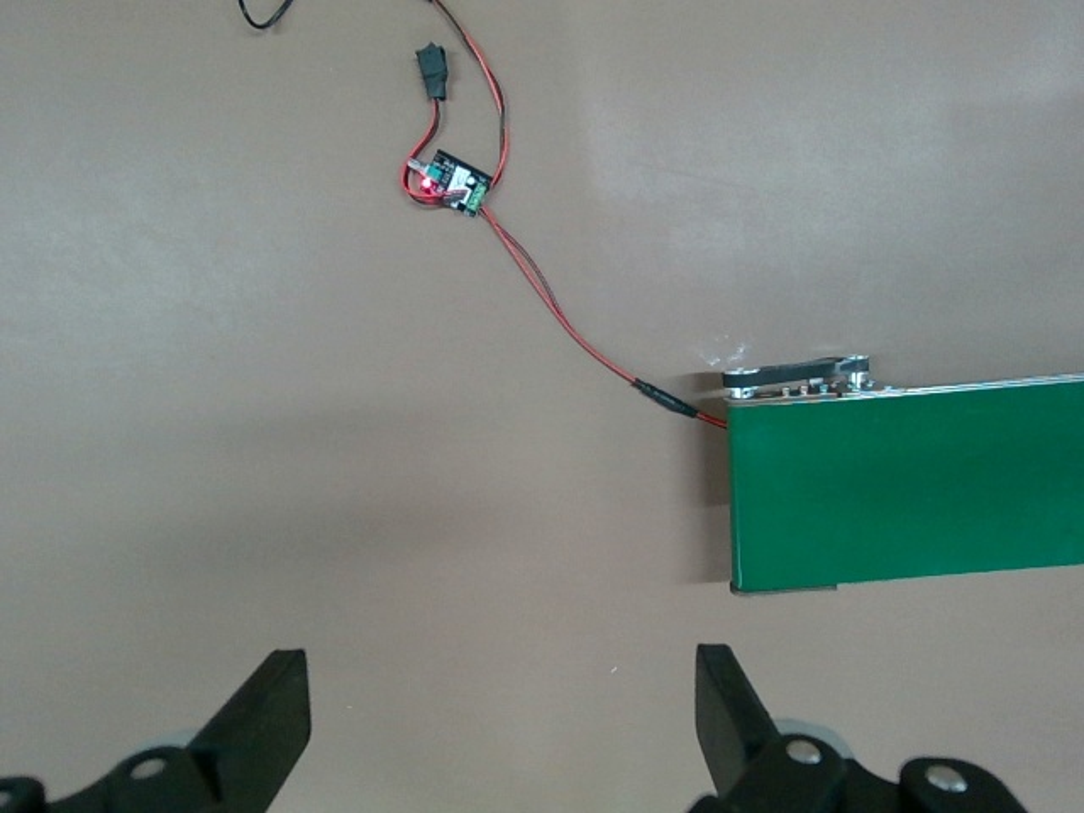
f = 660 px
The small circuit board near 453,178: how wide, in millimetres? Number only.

34

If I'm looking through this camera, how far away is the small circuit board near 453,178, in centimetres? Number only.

51.6

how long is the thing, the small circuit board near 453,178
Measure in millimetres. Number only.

52

